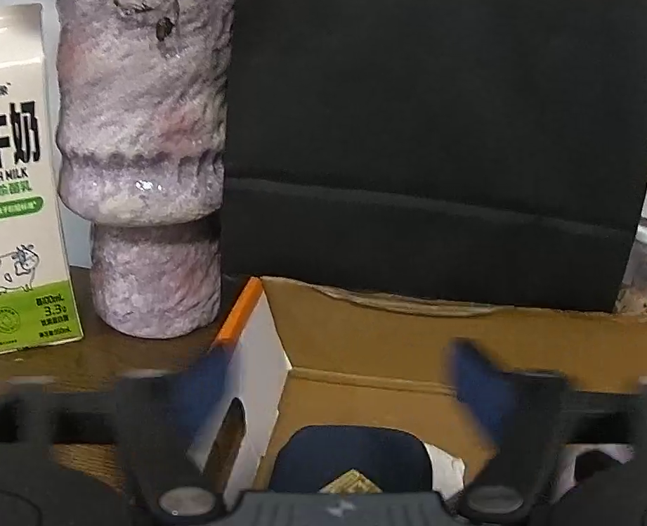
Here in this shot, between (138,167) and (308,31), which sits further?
(138,167)

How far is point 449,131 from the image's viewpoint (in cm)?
27.6

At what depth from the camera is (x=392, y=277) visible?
0.313 meters

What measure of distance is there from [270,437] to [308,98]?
0.629ft

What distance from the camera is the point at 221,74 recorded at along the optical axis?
0.976 feet

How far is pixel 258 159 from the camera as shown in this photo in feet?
0.981

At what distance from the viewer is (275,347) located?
12.53 inches

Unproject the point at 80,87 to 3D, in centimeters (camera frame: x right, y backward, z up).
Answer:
(-14.6, -27.7, 10.2)

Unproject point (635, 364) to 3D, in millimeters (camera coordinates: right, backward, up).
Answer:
(208, -304, -72)

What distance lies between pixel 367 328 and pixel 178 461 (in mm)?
249

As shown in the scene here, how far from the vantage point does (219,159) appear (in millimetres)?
326

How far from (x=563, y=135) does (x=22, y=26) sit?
13.25 inches

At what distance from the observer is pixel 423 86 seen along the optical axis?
0.883 feet

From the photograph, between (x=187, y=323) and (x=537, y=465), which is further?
(x=187, y=323)

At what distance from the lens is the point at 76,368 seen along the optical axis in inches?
12.75

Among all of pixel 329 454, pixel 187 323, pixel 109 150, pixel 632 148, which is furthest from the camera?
pixel 187 323

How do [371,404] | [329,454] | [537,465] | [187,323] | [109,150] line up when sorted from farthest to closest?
1. [187,323]
2. [371,404]
3. [109,150]
4. [329,454]
5. [537,465]

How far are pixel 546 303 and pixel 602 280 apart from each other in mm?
39

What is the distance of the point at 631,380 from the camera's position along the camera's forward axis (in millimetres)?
310

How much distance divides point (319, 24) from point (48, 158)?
185mm

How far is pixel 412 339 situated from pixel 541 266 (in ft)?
0.294

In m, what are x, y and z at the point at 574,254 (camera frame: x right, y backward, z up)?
(0.149, -0.287, 0.003)

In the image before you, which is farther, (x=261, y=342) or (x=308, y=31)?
(x=261, y=342)
